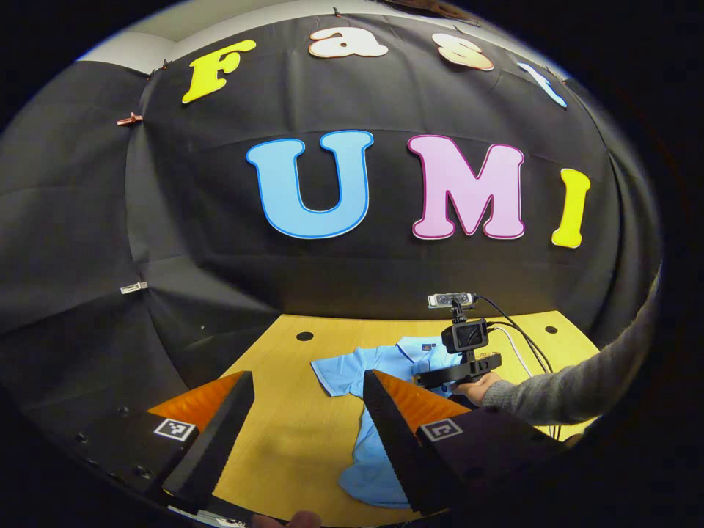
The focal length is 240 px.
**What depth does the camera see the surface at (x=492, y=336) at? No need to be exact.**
I'd say 624 mm.

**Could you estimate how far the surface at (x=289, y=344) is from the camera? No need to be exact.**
Close to 631 mm.

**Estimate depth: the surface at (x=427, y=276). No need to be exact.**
That's 666 mm.

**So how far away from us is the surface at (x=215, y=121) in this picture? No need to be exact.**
The depth is 499 mm.

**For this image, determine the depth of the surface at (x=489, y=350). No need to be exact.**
Roughly 555 mm.

